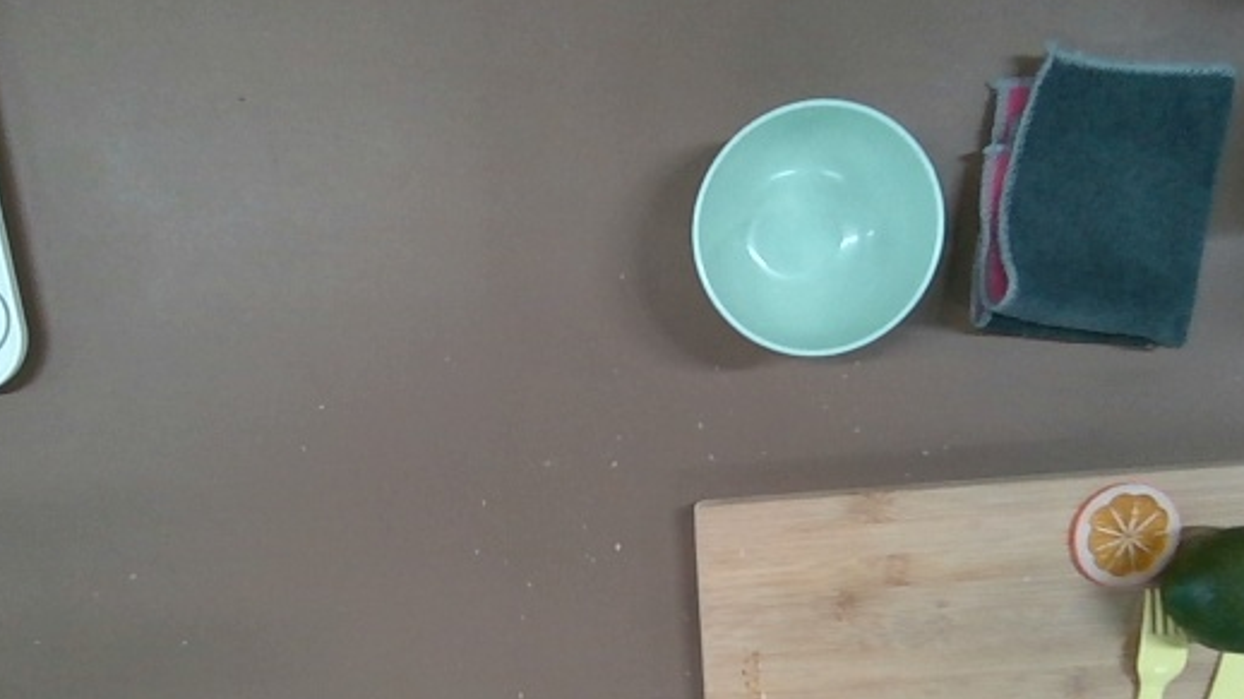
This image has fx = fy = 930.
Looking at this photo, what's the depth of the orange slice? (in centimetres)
49.9 centimetres

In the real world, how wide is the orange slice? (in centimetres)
5.7 centimetres

